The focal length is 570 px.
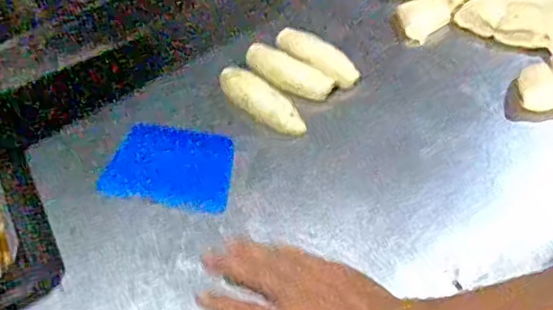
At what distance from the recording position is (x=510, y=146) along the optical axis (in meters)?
0.558

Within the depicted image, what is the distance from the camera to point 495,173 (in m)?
0.544

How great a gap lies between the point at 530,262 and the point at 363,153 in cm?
17.9

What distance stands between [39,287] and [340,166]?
0.296 metres

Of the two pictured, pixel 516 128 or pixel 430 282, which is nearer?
pixel 430 282

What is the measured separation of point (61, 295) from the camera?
500mm

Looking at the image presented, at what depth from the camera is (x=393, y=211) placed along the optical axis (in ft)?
1.723

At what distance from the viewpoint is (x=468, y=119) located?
1.907 ft

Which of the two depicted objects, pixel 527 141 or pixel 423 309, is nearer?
pixel 423 309

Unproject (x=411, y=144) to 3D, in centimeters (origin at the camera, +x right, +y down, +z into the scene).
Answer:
(13.5, -1.0, 56.8)

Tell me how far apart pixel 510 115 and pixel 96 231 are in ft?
1.392

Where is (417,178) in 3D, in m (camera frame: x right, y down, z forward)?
(0.135, 0.022, 0.547)

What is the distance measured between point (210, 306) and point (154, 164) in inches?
7.41

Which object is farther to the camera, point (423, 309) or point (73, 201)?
point (73, 201)

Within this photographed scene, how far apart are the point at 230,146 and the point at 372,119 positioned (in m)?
0.148

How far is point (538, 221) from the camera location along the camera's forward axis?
1.686 ft

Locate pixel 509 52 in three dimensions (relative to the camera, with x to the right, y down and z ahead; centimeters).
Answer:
(25.1, -11.1, 61.5)

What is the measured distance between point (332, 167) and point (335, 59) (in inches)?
4.99

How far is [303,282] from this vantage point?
1.431 feet

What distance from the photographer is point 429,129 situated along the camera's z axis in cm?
57.7

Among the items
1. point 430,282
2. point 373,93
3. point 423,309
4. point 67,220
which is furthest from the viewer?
point 373,93

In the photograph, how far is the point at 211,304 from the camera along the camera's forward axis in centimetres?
43.3

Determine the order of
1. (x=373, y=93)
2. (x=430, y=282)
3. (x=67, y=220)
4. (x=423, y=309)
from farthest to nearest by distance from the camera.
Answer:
1. (x=373, y=93)
2. (x=67, y=220)
3. (x=430, y=282)
4. (x=423, y=309)
